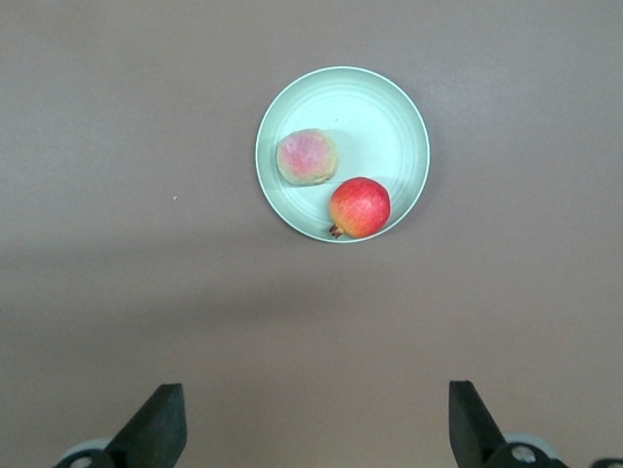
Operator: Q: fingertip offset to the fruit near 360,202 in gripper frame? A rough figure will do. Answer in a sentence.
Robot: To land the fingertips on the fruit near 360,202, translate the gripper 3 centimetres to the right, 5 centimetres up and 39 centimetres forward.
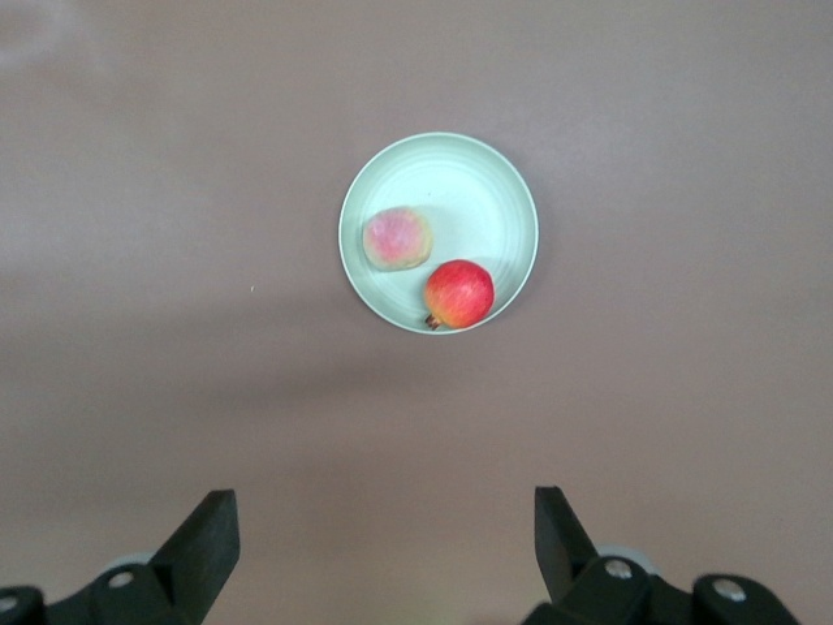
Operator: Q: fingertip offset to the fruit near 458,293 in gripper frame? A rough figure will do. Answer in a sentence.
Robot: To land the fingertips on the fruit near 458,293, translate the gripper 6 centimetres to the right, 4 centimetres up and 38 centimetres forward.
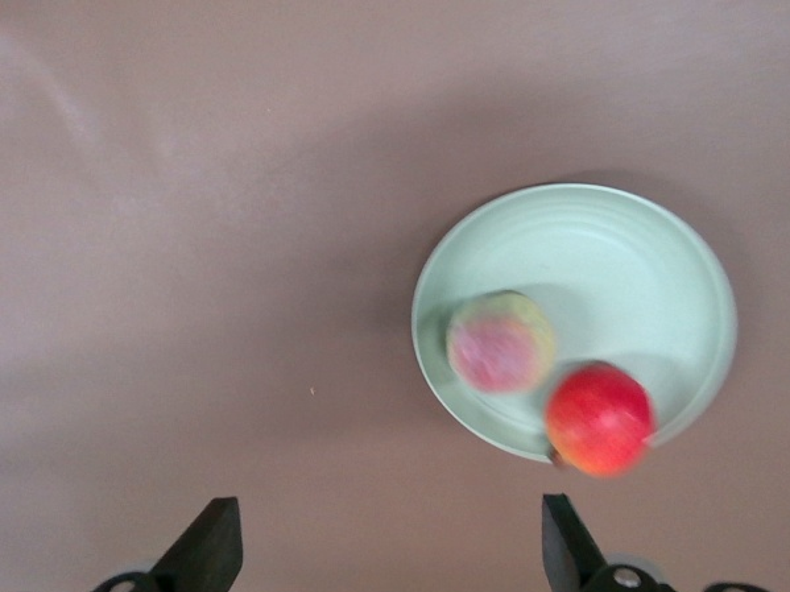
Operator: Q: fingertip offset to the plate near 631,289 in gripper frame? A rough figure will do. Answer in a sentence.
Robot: To land the fingertips on the plate near 631,289, translate the gripper 16 centimetres to the right, 6 centimetres up and 21 centimetres forward.
